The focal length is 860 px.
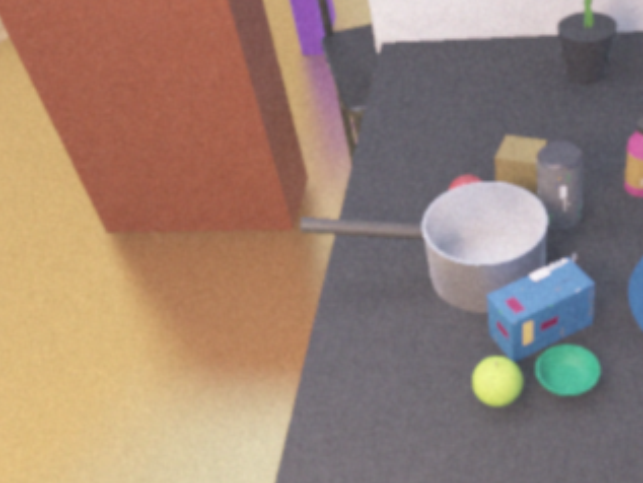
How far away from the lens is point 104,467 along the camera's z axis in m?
2.09

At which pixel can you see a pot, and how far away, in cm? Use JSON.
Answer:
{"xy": [465, 236], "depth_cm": 127.9}

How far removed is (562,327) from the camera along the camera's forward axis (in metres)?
1.09

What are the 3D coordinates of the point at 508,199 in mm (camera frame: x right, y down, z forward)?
(269, -61, 1224)

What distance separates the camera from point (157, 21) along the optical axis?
2214 mm

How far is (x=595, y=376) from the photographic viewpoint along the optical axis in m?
1.02

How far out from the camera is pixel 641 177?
4.120 feet

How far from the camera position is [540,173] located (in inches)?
47.48

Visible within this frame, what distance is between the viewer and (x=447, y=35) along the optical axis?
1.72m

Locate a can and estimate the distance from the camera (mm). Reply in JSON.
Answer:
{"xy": [560, 183], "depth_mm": 1192}

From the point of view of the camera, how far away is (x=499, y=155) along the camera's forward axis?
1.29 metres

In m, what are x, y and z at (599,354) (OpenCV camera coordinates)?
(0.359, 0.145, 1.071)
